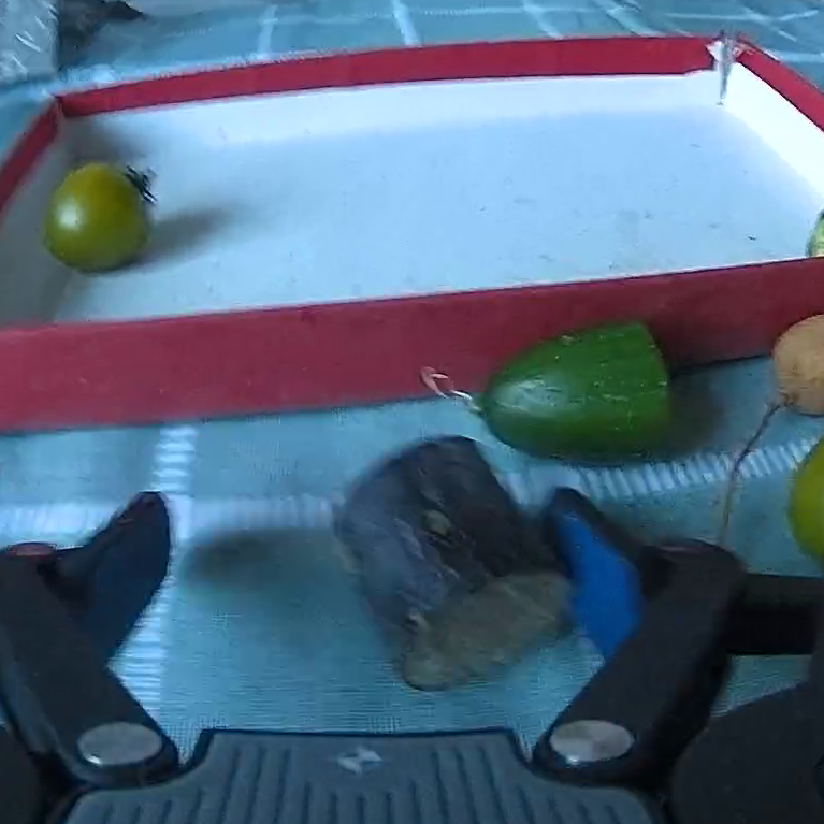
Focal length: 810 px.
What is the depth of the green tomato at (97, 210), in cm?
26.8
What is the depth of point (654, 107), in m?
0.349
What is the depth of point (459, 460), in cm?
14.4
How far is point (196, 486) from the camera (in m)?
0.185
